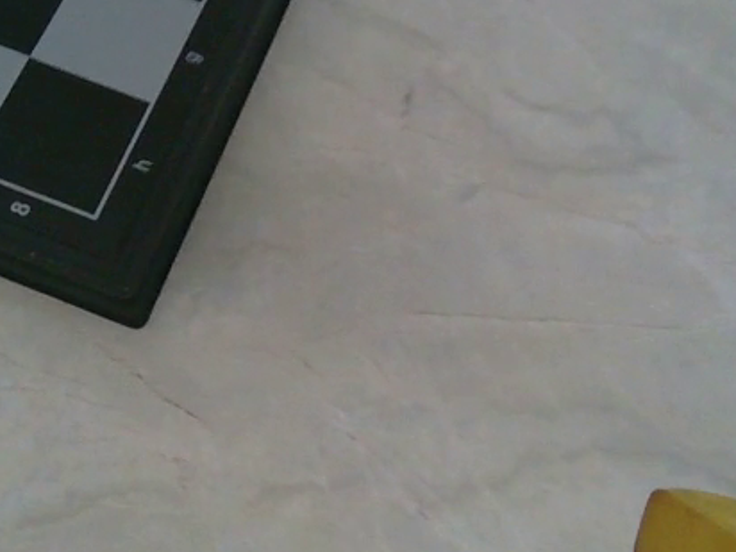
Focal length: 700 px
**State how much farther from the camera the spot at (402,136) is than the spot at (159,511). (Unit: mm) Tell me briefly.**
Roughly 58mm farther from the camera.

**distance from camera to the spot at (431,311)? (Unit: mm) Tell me briefly.**
Close to 248mm.

**In this picture, how far from the camera is the spot at (61,22)? (Unit: mm) Tell me briefly.**
Looks like 205mm.

**dist the spot at (159,511) to the spot at (381,359)? (Unit: mm) Tell me briefly.**
Just about 86mm.

